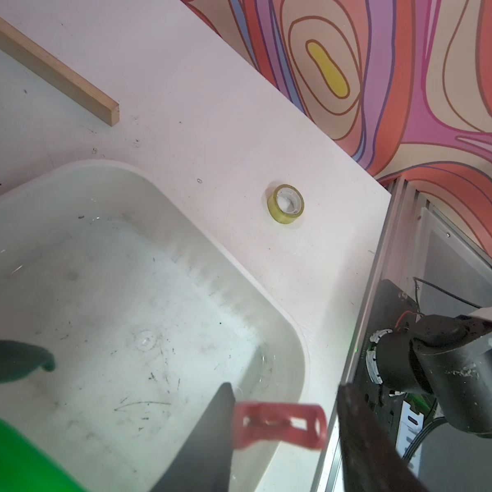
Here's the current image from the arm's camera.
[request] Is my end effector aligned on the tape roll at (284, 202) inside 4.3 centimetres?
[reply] Yes
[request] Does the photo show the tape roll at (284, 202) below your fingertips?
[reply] No
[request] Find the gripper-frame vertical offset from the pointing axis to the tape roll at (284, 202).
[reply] Down by 2.7 centimetres
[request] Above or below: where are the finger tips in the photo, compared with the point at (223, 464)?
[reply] Above
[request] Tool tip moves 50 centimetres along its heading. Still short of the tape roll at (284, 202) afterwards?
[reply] No
